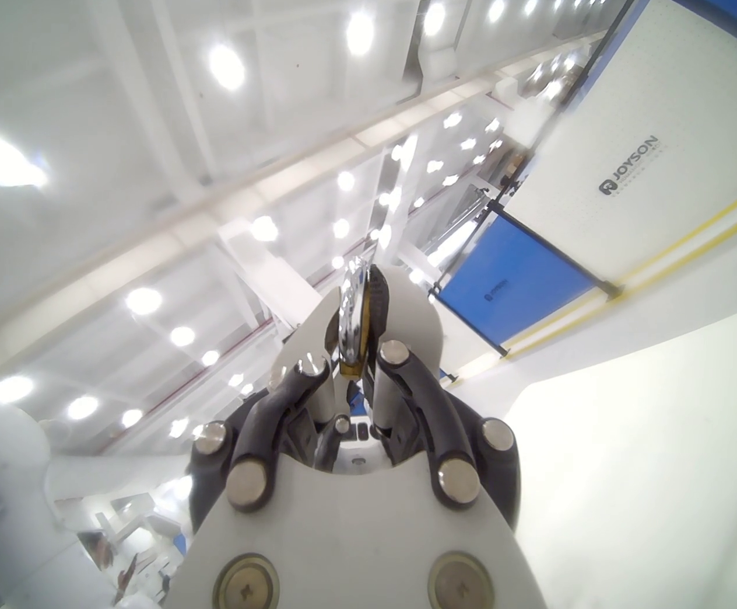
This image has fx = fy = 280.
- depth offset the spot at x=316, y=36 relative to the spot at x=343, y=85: -0.57 metres
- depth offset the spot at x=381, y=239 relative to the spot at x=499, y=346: 2.30 metres
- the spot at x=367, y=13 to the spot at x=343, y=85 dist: 0.71 metres
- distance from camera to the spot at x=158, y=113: 2.15 metres
